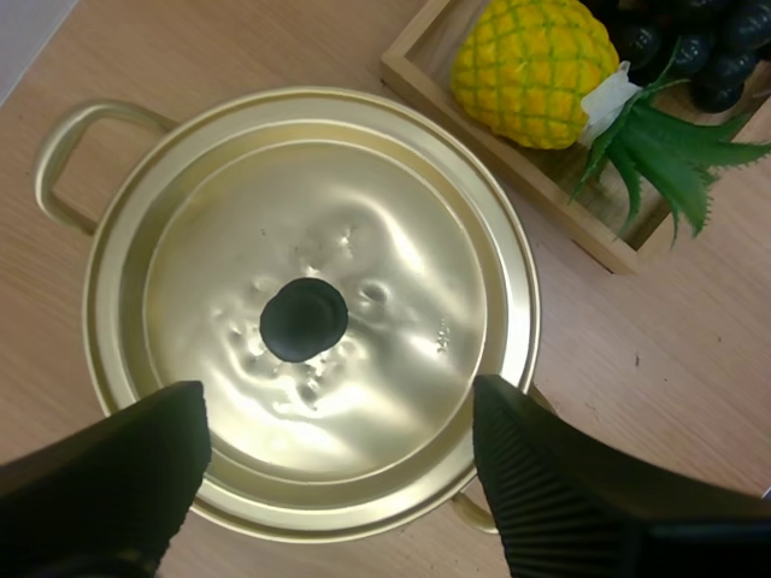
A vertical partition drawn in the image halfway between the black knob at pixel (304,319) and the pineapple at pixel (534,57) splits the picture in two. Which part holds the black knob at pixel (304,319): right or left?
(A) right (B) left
B
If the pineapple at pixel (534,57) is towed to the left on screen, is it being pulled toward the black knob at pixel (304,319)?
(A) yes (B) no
A
